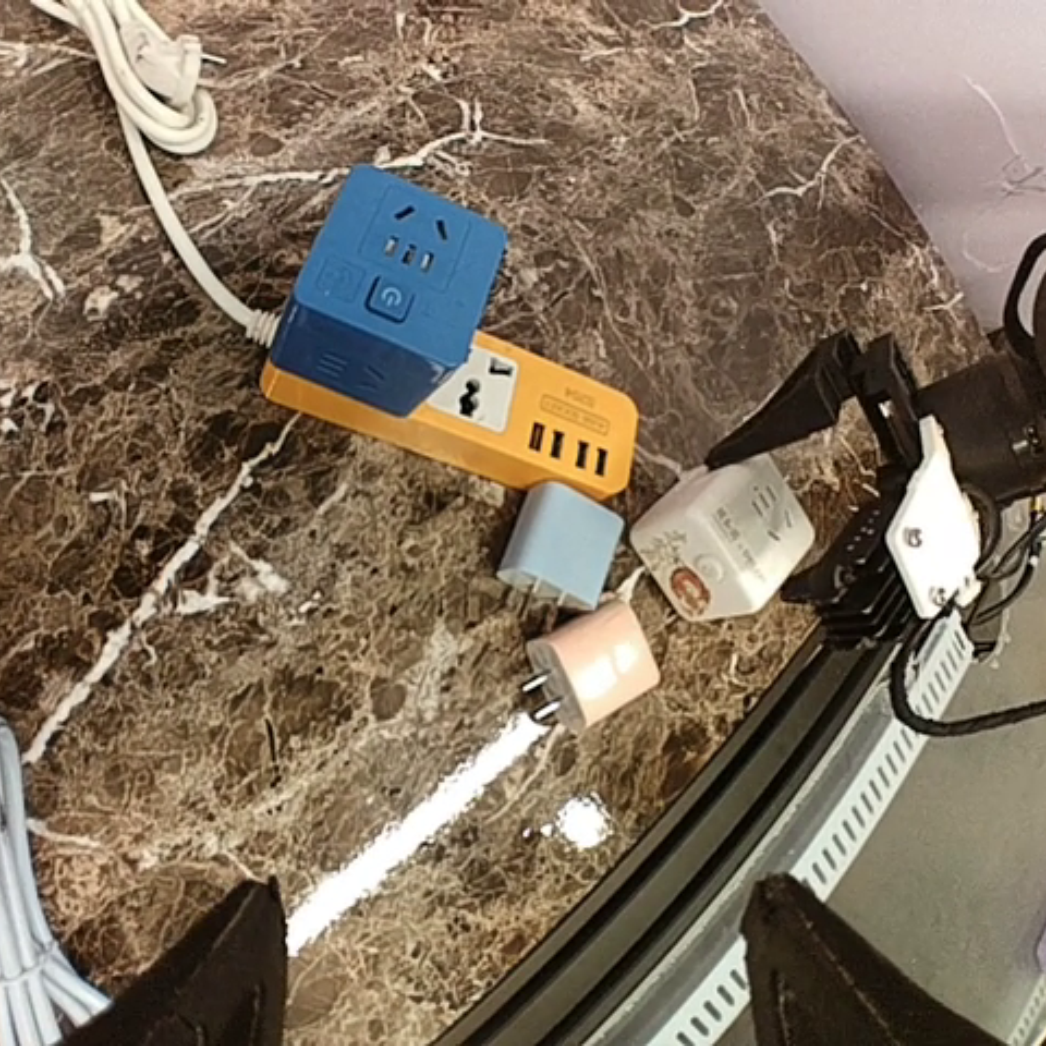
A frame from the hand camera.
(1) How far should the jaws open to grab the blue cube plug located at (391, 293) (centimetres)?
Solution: 5.7 centimetres
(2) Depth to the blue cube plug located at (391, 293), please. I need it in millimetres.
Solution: 221 millimetres
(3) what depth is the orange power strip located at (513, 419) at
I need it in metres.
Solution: 0.302 metres
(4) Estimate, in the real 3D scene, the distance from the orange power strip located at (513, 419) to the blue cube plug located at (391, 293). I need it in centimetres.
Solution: 9.4 centimetres
